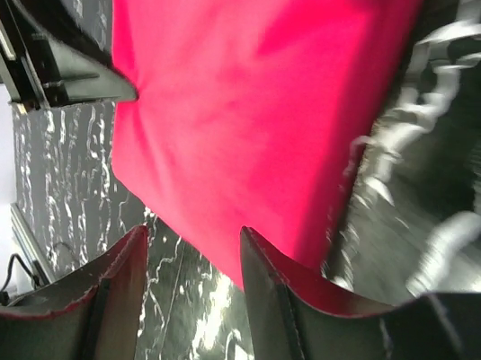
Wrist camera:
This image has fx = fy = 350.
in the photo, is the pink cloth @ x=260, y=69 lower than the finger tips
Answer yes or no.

No.

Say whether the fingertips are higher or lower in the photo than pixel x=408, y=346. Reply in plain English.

The fingertips are higher in the photo.

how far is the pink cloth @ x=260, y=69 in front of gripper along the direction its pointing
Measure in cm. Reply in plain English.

The approach depth from the fingertips to the pink cloth @ x=260, y=69 is about 9.3 cm.

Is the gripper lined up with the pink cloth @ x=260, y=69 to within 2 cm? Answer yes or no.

No

